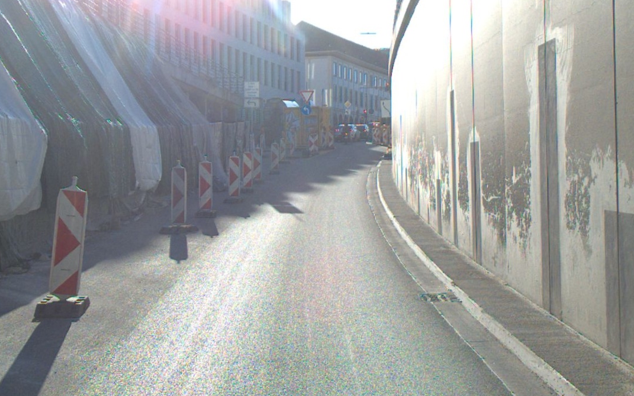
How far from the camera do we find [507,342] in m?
8.23

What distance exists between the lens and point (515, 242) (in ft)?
35.3

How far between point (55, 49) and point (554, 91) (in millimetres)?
11643

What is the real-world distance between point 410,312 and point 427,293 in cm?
137

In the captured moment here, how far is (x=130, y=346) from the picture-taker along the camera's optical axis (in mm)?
7929

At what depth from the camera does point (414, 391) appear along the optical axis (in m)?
6.59

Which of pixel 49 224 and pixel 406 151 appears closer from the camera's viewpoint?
pixel 49 224

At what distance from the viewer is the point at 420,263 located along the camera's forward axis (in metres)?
14.0

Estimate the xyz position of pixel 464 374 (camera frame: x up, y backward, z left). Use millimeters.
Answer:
(-1231, -7071, -1078)

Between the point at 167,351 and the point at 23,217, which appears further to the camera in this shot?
the point at 23,217

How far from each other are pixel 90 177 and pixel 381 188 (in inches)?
606

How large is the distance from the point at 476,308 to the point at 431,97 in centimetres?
849

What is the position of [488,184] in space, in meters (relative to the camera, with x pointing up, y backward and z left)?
(0.17, -12.38, -2.20)

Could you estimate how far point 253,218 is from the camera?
21.1m

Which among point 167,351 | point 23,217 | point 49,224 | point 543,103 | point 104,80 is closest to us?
point 167,351

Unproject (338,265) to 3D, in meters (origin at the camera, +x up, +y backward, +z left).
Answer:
(-0.91, -13.52, -0.30)

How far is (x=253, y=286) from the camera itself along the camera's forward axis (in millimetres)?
11446

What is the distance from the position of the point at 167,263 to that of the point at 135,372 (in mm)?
6662

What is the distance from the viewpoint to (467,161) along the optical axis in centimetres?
1396

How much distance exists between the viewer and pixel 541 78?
9.44 meters

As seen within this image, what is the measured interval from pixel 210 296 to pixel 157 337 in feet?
7.36

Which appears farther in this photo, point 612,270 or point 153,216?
point 153,216

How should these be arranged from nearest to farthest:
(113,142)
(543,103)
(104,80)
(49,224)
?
(543,103) → (49,224) → (113,142) → (104,80)
